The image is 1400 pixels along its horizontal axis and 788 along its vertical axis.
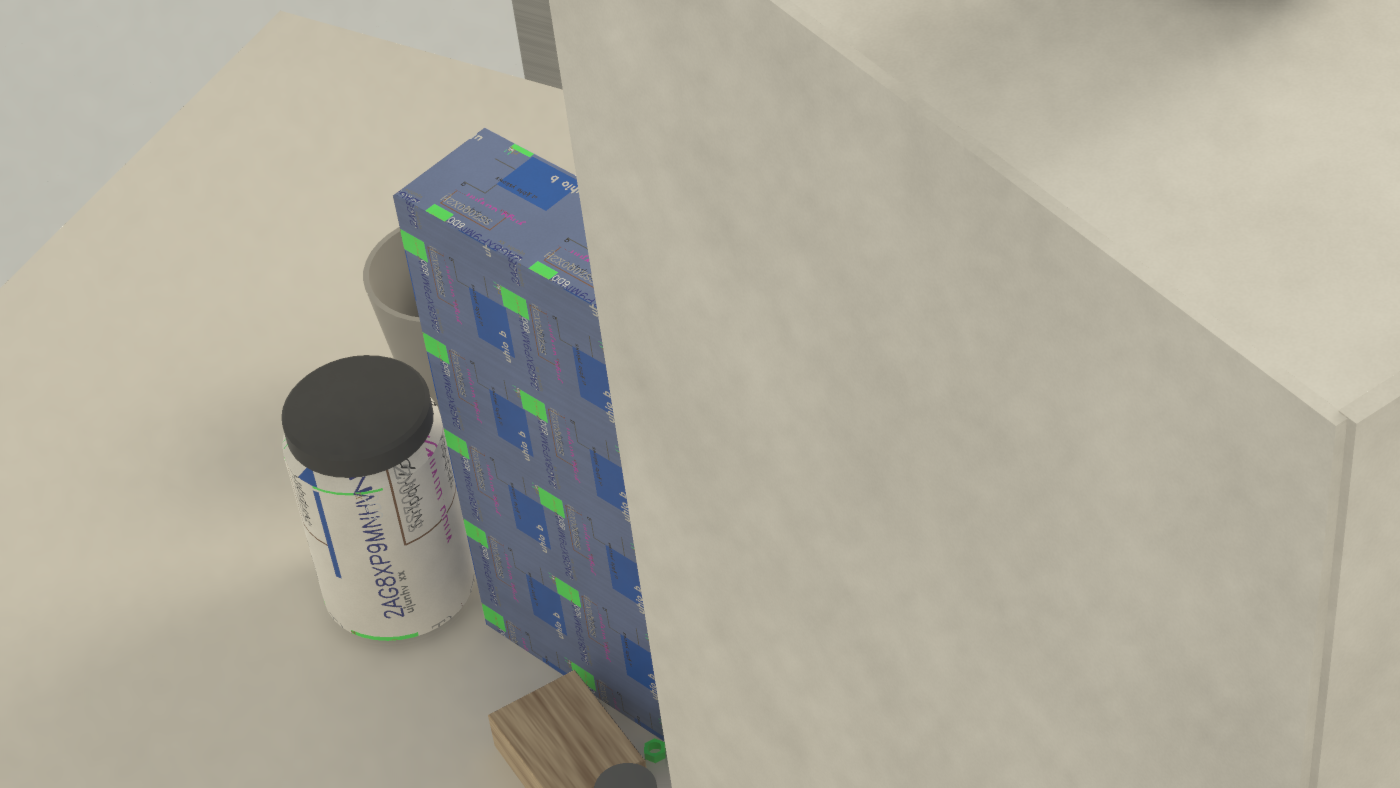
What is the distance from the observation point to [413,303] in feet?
4.781

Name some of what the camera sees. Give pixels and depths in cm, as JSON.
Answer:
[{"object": "nut", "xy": [652, 746], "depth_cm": 130.6}]

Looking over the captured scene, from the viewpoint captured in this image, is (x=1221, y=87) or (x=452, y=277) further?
(x=452, y=277)

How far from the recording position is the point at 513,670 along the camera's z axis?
4.429ft

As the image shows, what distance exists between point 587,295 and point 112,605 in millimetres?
405

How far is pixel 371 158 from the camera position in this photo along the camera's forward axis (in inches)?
64.53

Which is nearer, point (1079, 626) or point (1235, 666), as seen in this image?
point (1235, 666)

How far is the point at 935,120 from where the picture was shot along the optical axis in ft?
2.318

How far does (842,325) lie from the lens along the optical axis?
80.7cm

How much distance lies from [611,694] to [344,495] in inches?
6.21

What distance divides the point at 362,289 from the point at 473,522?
0.284 m

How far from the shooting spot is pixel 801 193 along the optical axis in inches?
31.05

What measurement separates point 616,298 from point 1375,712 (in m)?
0.332

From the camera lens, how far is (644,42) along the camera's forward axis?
829 millimetres

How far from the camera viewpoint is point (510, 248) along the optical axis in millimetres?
1145

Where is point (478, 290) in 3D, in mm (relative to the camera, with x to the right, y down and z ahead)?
(-93, -44, 1174)

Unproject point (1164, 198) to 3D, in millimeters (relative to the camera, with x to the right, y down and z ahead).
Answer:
(113, -48, 678)

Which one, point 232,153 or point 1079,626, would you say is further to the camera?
point 232,153
